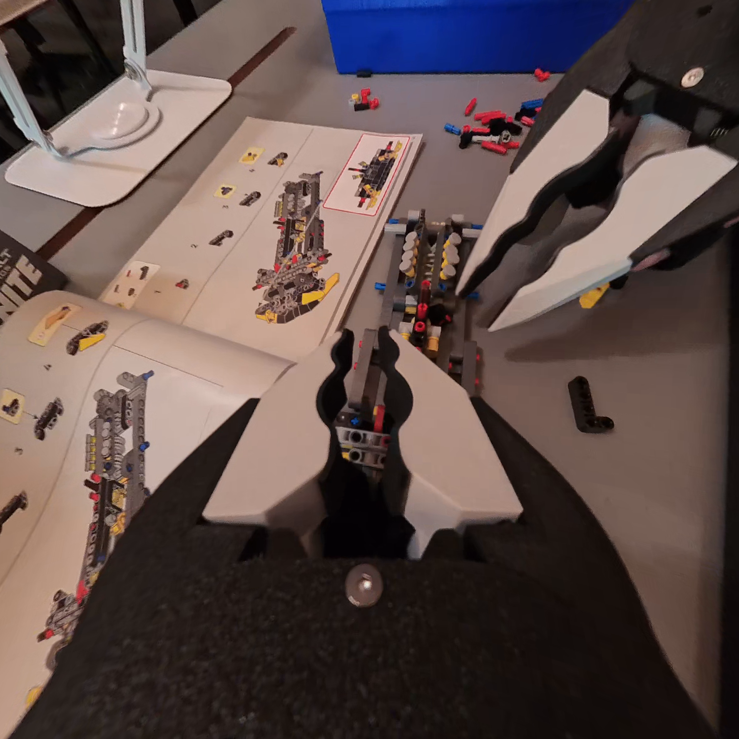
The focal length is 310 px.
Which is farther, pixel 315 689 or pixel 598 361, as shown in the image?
pixel 598 361

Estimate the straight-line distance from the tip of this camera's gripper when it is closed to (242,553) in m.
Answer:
0.109

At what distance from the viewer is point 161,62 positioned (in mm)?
412

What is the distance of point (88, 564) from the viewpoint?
0.165 metres

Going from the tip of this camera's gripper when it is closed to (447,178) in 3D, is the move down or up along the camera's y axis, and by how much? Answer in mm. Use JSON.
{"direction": "up", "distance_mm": 153}

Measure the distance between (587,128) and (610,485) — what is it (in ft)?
0.563

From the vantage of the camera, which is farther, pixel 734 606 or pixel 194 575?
pixel 734 606

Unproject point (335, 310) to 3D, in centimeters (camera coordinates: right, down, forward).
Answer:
(-2.4, -4.1, 21.9)

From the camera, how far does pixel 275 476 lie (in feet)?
0.234

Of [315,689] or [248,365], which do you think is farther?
[248,365]

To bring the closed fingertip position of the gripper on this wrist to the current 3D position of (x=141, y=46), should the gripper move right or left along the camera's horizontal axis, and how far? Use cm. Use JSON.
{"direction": "left", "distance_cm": 24.4}

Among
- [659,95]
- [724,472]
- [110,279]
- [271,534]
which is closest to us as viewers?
[271,534]

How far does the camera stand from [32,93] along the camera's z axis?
1707 millimetres

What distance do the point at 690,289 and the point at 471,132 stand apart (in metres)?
0.217

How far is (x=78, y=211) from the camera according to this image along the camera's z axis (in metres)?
0.296

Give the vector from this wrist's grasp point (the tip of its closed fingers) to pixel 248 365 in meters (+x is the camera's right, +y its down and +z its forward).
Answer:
(-0.068, 0.012, 0.022)

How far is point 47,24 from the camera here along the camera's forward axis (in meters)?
1.938

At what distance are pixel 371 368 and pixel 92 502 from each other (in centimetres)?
17.3

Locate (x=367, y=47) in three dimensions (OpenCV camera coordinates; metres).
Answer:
(-0.002, -0.345, 0.332)

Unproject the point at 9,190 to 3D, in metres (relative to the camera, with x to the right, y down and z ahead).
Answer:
(-0.371, -0.185, 0.319)

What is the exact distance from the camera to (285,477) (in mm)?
71

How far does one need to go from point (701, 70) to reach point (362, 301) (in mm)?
180

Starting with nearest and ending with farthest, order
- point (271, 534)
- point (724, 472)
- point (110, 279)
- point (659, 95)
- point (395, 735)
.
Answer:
point (395, 735) → point (271, 534) → point (659, 95) → point (724, 472) → point (110, 279)

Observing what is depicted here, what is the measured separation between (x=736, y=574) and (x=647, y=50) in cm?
22.3

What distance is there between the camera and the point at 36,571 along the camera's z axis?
16.7 cm

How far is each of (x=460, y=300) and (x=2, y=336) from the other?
291mm

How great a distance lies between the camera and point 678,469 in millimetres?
162
